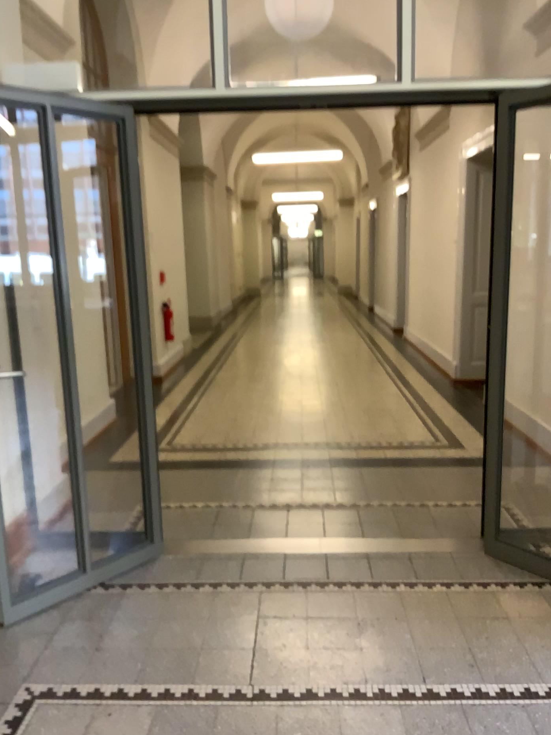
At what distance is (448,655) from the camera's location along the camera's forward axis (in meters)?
2.36

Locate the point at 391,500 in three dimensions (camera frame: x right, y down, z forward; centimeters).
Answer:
(70, 80, 383)

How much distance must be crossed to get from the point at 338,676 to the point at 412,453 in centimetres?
254

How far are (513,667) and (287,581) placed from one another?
1.02 metres

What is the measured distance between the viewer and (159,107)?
114 inches

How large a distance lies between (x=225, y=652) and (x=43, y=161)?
216 cm

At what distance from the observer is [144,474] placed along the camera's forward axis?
307cm

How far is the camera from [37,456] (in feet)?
11.4

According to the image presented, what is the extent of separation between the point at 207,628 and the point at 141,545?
73 cm

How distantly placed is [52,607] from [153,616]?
459mm

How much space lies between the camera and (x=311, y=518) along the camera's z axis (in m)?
3.62

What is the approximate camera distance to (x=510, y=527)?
3373 mm

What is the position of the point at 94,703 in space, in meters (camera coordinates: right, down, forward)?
(-0.61, 1.14, 2.17)

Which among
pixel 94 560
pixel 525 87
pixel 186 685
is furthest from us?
pixel 94 560

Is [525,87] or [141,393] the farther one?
[141,393]

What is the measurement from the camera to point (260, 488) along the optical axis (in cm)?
409

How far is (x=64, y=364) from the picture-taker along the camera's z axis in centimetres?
309

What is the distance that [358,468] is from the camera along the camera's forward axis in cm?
441

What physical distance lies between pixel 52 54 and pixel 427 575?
3997mm

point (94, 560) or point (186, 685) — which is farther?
point (94, 560)

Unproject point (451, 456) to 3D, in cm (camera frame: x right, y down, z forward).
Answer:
(125, 63, 455)

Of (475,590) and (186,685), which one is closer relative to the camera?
(186,685)

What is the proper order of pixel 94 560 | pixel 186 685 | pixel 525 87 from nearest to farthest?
pixel 186 685, pixel 525 87, pixel 94 560
